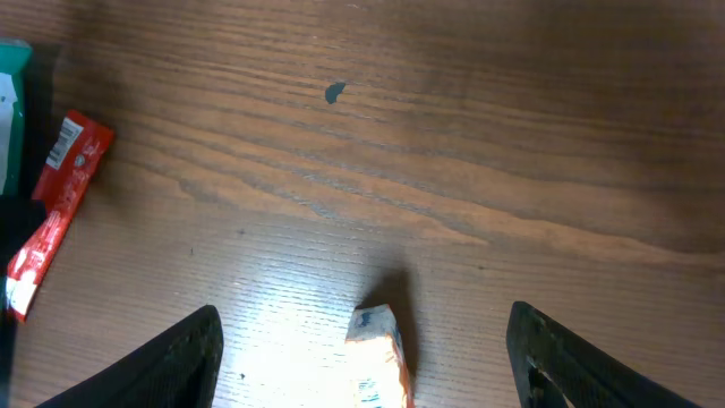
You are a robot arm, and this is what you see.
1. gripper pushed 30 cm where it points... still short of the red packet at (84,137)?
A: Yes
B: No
B
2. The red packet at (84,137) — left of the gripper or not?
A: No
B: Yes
B
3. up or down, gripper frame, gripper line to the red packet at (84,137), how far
0.8 cm up.
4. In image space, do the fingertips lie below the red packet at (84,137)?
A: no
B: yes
B
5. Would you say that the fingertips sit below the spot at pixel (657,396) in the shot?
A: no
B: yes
A
